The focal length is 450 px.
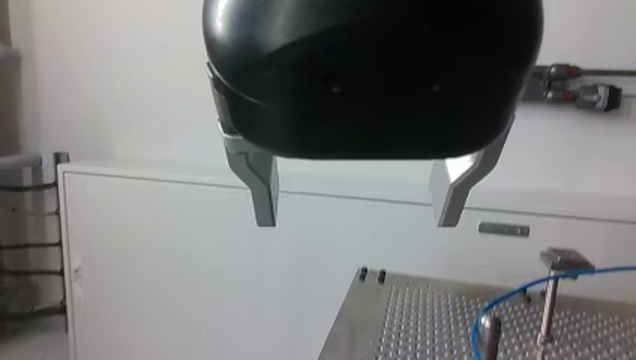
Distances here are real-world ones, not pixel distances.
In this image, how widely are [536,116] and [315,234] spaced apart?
2.342 ft

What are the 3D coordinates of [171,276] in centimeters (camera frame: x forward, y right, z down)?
(138.2, -45.8, 25.0)

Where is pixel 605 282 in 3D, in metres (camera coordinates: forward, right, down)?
(1.108, 0.683, 0.214)

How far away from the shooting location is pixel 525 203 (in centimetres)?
115.7

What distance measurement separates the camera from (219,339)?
4.552 ft

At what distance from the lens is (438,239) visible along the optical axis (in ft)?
3.827

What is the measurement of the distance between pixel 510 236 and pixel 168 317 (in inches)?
40.14

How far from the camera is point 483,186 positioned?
4.435 ft

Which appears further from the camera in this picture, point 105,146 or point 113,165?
point 105,146

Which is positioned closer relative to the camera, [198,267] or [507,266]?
[507,266]

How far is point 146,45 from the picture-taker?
1.548 metres

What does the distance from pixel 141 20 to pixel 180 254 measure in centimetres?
80.4

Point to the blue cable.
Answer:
[525,285]

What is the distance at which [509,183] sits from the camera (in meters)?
1.355

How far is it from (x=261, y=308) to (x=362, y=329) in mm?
829

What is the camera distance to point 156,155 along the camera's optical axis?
162.2 cm

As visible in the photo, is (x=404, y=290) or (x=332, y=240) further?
(x=332, y=240)

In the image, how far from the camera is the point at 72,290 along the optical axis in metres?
1.473

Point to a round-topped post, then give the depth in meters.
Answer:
(489,330), 0.241 meters
